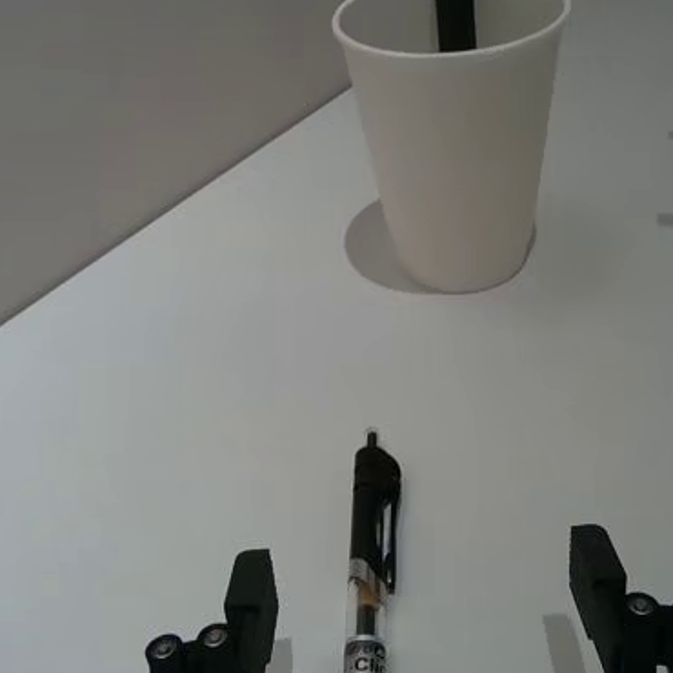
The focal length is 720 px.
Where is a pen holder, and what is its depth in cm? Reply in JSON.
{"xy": [453, 120], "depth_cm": 25.0}
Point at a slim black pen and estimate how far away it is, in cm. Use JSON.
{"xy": [457, 24], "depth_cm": 28.0}
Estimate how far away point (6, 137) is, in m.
0.30
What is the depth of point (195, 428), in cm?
27.3
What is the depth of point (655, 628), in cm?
15.0
